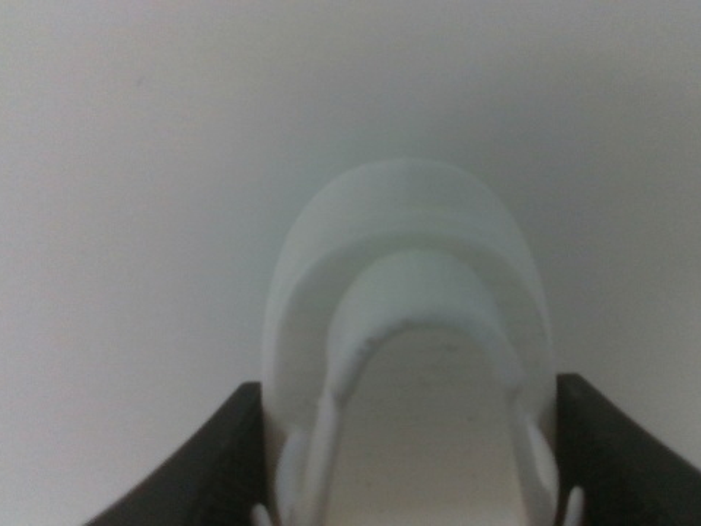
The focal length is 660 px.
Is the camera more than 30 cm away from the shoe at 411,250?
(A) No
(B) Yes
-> (A)
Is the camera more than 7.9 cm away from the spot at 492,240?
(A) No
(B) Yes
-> (B)
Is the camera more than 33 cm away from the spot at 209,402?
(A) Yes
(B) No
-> (B)
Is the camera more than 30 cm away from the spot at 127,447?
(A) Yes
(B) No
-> (B)
